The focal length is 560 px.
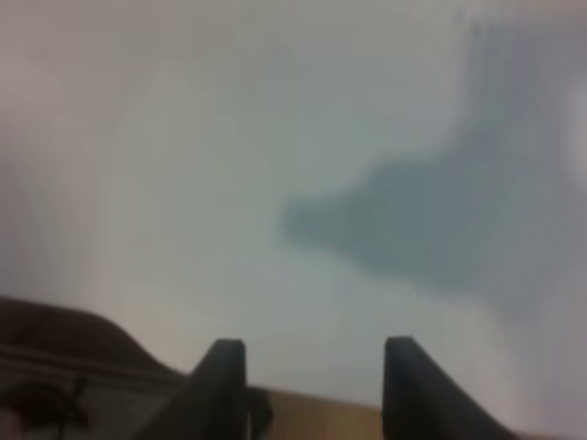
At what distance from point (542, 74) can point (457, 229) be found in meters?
0.10

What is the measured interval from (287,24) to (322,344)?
0.582ft

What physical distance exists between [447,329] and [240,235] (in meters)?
0.12

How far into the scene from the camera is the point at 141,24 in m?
0.31

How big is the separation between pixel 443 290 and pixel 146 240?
16.4 cm

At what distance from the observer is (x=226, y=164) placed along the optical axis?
0.31 metres

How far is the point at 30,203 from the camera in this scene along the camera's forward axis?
0.30 metres

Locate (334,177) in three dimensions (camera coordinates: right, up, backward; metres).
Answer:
(0.021, 0.024, -0.307)

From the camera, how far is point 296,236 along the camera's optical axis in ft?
1.01

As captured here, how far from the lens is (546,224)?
0.31 metres

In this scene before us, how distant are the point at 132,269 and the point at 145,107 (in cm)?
8.8

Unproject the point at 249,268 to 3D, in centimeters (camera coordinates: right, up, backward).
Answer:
(-2.6, -2.6, -30.5)

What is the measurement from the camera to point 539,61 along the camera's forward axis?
1.026 feet

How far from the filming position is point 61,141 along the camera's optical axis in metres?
0.30

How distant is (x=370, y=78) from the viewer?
0.31m

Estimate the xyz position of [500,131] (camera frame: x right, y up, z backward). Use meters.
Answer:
(0.112, 0.049, -0.310)

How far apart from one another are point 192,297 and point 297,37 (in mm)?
155

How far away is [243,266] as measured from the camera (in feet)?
1.00
